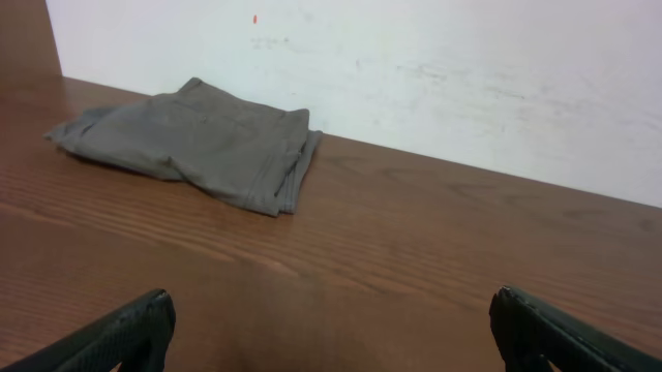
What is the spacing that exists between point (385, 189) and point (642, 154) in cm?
47.3

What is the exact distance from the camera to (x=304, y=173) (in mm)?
449

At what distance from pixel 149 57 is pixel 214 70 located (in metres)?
0.108

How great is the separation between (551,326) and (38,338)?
30.1cm

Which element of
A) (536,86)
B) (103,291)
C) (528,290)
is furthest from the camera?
(536,86)

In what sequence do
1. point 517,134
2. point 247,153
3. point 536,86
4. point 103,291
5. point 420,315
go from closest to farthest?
1. point 103,291
2. point 420,315
3. point 247,153
4. point 536,86
5. point 517,134

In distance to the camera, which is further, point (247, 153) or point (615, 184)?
point (615, 184)

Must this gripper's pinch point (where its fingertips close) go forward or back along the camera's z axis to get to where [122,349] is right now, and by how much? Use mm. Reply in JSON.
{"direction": "back", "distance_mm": 22}

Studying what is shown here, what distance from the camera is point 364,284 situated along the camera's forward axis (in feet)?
1.069

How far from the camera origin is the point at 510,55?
20.00 inches

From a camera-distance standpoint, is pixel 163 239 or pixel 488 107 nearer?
pixel 163 239

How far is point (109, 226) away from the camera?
31.9cm

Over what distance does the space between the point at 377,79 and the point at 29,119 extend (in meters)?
0.494

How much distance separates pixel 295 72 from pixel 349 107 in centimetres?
10.5

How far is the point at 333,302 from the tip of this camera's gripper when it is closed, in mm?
217

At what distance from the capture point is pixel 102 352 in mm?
68

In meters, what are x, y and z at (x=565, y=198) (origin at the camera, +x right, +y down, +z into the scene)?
(0.404, 0.021, 0.581)

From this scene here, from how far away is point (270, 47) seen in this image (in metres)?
0.525

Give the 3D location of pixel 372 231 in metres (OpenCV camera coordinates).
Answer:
(0.046, 0.053, 0.396)

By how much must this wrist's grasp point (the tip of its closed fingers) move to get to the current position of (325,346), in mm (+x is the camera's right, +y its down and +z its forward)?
(-6, 93, 169)

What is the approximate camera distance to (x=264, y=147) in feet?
1.445

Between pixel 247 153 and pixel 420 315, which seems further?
pixel 247 153

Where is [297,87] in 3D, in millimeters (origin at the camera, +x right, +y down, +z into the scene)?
(-60, -164, 555)

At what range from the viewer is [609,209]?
0.583 metres

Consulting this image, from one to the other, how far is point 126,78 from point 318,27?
33.9cm

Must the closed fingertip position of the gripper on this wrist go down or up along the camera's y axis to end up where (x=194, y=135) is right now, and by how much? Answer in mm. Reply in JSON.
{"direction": "up", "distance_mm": 99}

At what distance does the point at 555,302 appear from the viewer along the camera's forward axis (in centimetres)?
36.0
